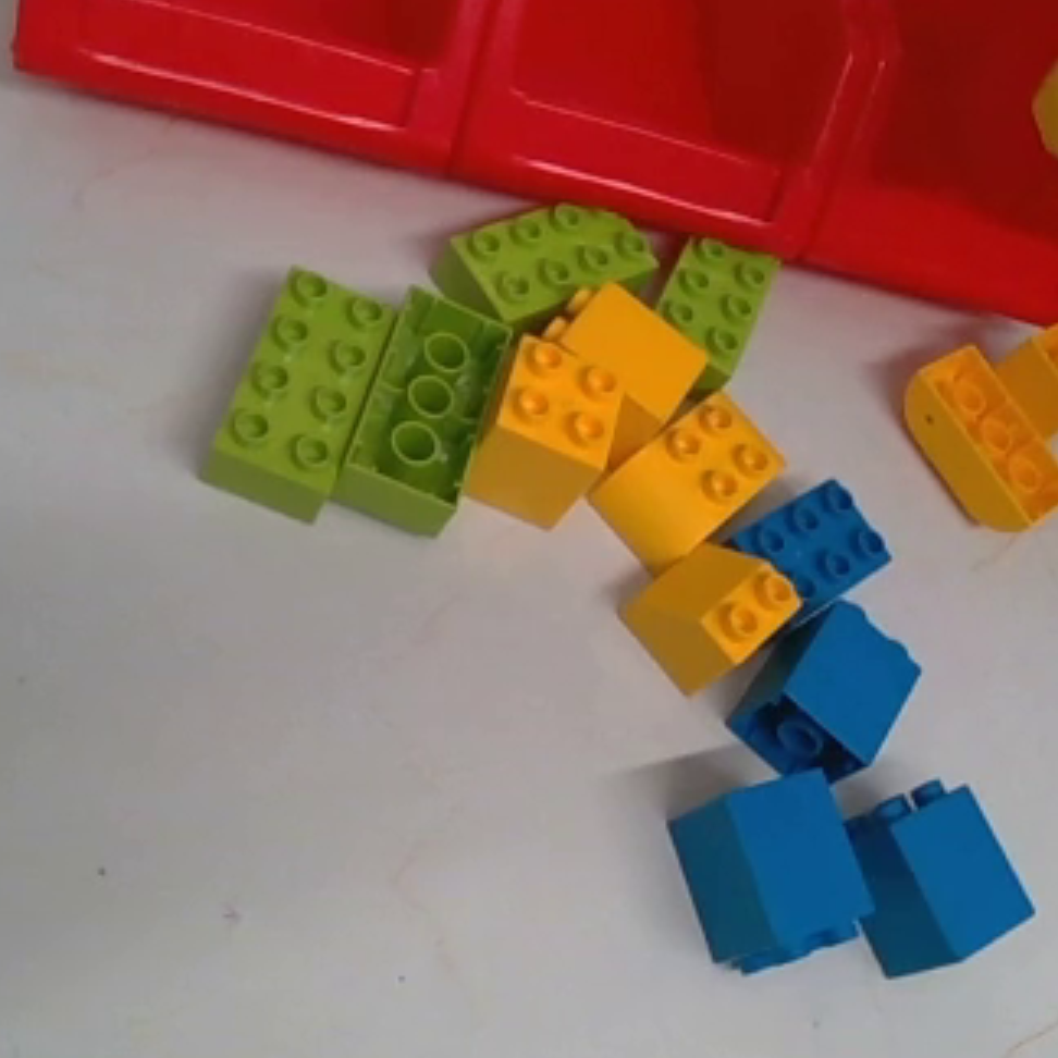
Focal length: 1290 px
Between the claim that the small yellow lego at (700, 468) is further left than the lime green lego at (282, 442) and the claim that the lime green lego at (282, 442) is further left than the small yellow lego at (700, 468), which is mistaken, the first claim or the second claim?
the first claim

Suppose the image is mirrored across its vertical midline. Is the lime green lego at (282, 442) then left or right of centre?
right

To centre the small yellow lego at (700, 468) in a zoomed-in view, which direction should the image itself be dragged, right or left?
left

